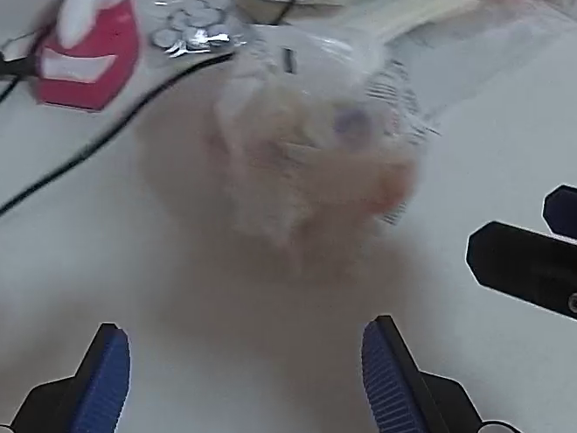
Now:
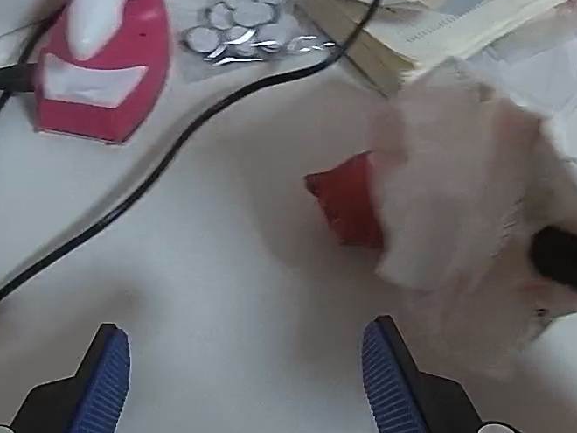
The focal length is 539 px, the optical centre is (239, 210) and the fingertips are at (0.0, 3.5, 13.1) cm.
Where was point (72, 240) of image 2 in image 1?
[61, 170]
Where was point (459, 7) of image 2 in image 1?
[370, 1]
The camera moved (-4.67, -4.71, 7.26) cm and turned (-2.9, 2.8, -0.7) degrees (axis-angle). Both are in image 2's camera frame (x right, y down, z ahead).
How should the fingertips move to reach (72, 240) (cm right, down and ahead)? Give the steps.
In image 1: (61, 170)
Lens distortion: small
With the camera's turn undone = (61, 170) rotated by (2.9, -2.8, 0.7) degrees = (31, 139)
Shift in y = 139 - 240 = -101 px
Pixels from centre = 139 - 210 = -71 px
Depth = (focal length * move down - pixels from centre * move ahead) / shift = (539 * (-4.71) - (-71) * 7.26) / (-101) = (-2538.69 - (-515.46)) / (-101) = -2023.23 / (-101) = 20.0 cm
Right of the camera ≈ -6.4 cm
Down from the camera ≈ 1.2 cm
From the fingertips = (right, down, depth) - fingertips = (-6.4, 1.2, 20.0) - (0.0, 3.5, 13.1) = (-6.4, -2.3, 6.9) cm
Between the fingers? no
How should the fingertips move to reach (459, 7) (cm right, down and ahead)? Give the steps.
In image 1: (370, 1)
Lens distortion: too large to triangulate
Depth ≈ 27.1 cm
Right of the camera ≈ 12.4 cm
Down from the camera ≈ -11.5 cm
From the fingertips = (right, down, depth) - fingertips = (12.4, -11.5, 27.1) - (0.0, 3.5, 13.1) = (12.4, -15.0, 14.0) cm
Between the fingers? no
